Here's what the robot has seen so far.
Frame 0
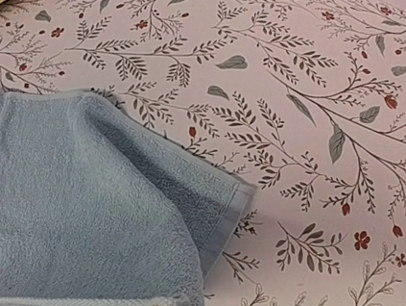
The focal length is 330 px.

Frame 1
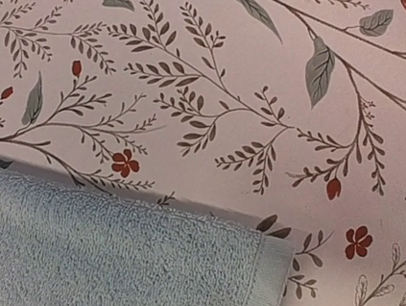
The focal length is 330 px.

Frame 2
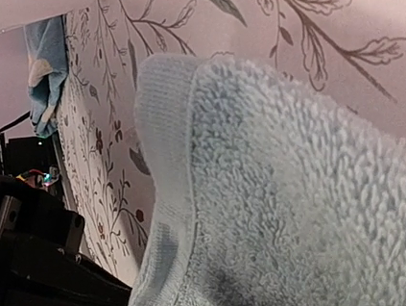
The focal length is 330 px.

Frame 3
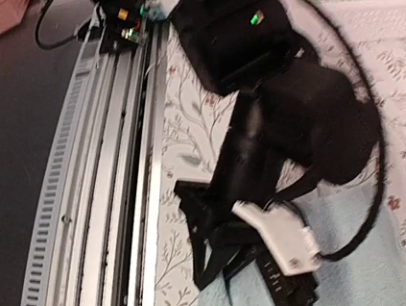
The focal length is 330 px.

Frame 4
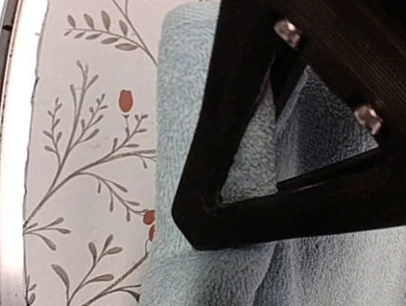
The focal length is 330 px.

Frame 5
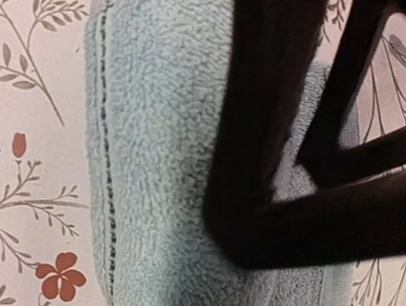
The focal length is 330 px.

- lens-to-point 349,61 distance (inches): 3.5
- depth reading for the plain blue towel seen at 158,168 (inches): 2.4
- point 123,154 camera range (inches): 2.4
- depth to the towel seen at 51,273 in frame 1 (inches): 6.2
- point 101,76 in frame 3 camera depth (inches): 20.3
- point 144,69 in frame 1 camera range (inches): 6.7
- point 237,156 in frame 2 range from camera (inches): 2.9
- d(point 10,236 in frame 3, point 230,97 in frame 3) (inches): 14.2
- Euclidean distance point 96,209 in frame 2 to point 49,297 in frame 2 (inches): 5.5
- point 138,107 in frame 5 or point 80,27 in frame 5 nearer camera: point 138,107 in frame 5
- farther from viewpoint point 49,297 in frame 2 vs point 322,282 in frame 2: point 49,297 in frame 2
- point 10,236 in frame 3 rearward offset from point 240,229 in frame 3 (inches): 5.2
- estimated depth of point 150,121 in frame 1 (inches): 6.6
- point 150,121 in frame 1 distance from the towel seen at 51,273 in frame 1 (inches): 3.9
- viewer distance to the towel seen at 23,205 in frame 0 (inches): 10.8
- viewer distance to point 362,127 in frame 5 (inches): 5.5
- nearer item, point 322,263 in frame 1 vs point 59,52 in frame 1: point 322,263 in frame 1
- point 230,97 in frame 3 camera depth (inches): 17.6
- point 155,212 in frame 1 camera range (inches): 6.3
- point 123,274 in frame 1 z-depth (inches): 6.2
